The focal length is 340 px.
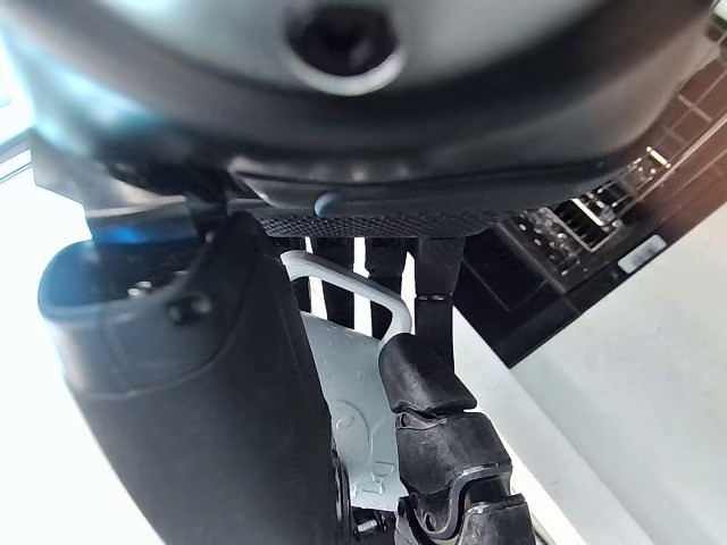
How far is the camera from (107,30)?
3.7cm

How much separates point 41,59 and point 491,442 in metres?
0.123

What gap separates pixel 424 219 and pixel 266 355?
0.042 m

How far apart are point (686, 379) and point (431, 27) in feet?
1.265

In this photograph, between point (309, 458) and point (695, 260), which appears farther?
point (695, 260)

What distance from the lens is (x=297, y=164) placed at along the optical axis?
51 millimetres

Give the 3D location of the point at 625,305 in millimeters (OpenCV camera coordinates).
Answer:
(247, 20, 321)

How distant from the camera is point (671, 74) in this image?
4.9cm

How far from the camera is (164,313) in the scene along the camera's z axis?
0.046m

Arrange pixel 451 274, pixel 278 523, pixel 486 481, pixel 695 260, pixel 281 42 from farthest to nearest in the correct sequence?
1. pixel 695 260
2. pixel 451 274
3. pixel 486 481
4. pixel 278 523
5. pixel 281 42

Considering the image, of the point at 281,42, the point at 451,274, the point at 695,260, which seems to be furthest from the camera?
the point at 695,260

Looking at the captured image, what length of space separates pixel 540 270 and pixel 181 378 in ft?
1.216

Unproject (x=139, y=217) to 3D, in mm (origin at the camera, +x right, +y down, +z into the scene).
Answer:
(-32, -10, 49)

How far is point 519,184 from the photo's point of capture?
2.28 inches

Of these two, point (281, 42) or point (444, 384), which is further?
point (444, 384)

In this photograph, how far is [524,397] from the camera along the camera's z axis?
0.851 ft

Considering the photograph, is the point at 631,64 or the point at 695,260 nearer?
the point at 631,64

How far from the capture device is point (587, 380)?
0.297m

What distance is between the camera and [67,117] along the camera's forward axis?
0.142 feet

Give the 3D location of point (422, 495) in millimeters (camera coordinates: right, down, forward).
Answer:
(18, 64, 104)

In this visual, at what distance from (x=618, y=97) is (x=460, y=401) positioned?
3.47 inches

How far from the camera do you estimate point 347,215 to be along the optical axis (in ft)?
0.202

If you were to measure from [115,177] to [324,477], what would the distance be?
2.78 inches
